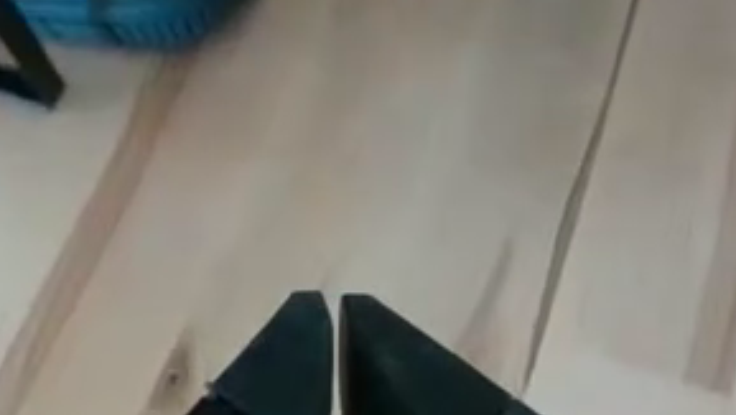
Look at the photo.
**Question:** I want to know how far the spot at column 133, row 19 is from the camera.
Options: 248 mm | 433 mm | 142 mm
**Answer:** 248 mm

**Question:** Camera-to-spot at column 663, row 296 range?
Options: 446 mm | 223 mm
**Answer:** 223 mm

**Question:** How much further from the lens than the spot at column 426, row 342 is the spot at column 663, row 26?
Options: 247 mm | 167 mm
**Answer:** 167 mm

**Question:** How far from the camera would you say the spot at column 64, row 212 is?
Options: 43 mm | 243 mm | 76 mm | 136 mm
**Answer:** 243 mm

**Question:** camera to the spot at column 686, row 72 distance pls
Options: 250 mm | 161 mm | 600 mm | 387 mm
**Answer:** 250 mm

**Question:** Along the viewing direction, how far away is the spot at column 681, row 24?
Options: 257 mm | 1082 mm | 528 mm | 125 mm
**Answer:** 257 mm

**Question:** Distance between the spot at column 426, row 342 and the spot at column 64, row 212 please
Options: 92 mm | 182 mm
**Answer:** 182 mm

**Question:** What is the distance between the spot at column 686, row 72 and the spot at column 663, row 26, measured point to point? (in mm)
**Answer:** 17 mm

